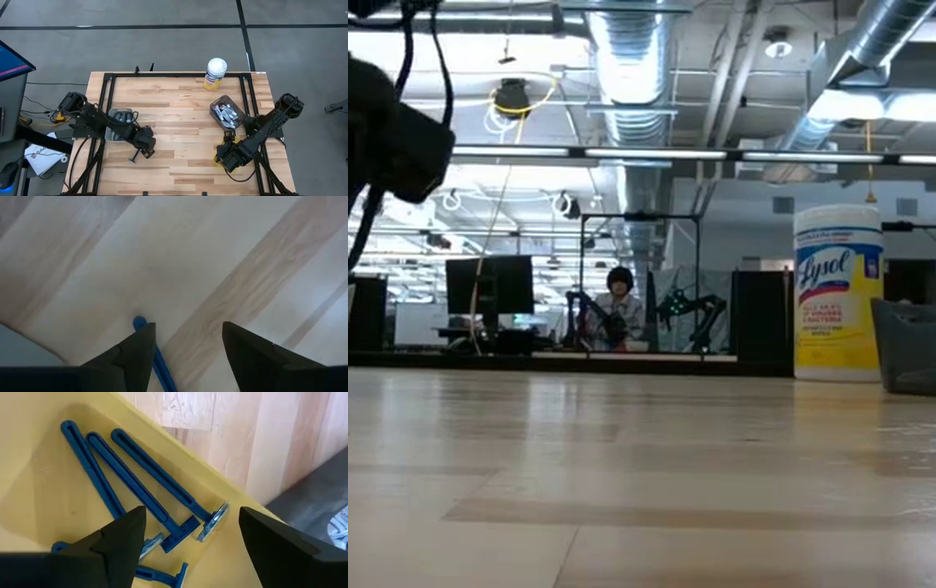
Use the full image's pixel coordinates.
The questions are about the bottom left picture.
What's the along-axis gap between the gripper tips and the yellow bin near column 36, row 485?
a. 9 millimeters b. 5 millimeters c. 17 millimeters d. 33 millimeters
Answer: d
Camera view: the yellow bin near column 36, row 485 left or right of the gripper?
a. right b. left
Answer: b
